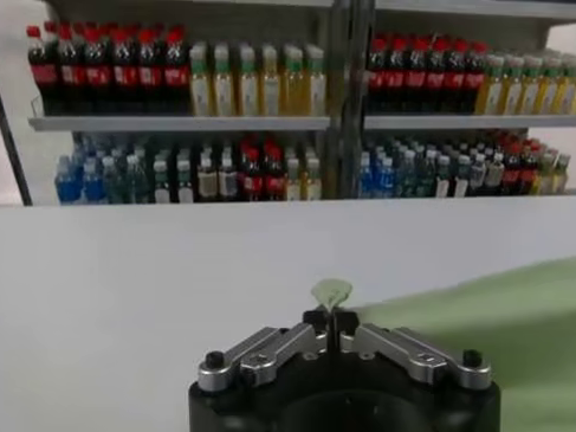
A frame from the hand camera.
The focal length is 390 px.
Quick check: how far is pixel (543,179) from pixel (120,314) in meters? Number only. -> 1.622
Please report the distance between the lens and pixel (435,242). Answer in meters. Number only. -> 0.415
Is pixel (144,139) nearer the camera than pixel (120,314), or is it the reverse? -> pixel (120,314)
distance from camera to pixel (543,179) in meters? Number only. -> 1.460
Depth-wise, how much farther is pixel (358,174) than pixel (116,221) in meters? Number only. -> 0.901
